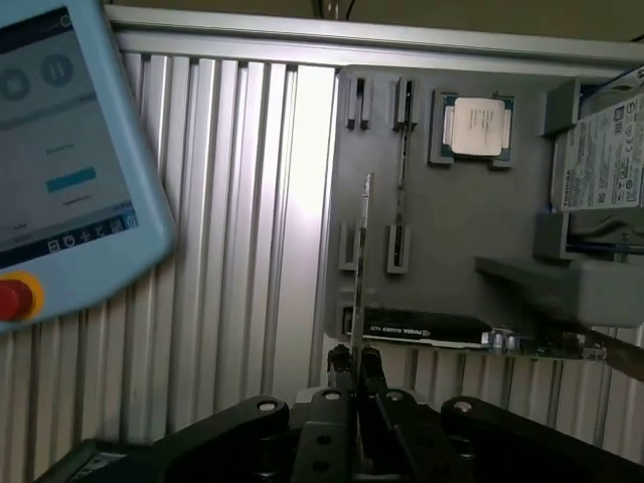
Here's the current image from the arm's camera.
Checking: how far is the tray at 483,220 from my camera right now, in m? It's 0.309 m away.
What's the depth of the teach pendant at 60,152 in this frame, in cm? Roughly 28.6 cm.
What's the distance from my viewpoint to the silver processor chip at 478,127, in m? I'd estimate 0.293 m.
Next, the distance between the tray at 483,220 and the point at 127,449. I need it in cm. It comes to 34.6 cm.
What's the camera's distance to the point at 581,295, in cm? The camera is 17.7 cm from the point at 581,295.
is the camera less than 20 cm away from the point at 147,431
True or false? False.
